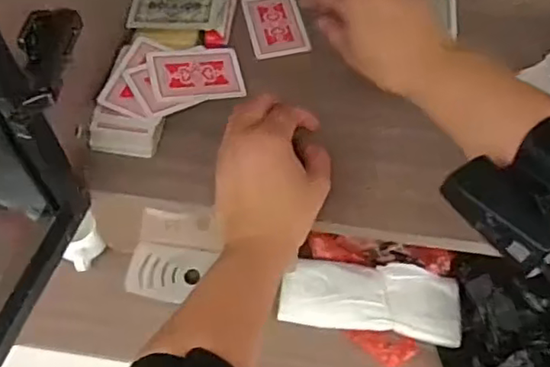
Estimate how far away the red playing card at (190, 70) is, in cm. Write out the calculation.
Edge pixels: (149, 76), (242, 73)
True span ≈ 8.6 cm
Span in the image = √((242 - 149)² + (76 - 73)²) = 93 px
Focal length ≈ 590 px
Depth = focal length · true span / span in the image = 590 · 8.6 / 93 = 54.6 cm
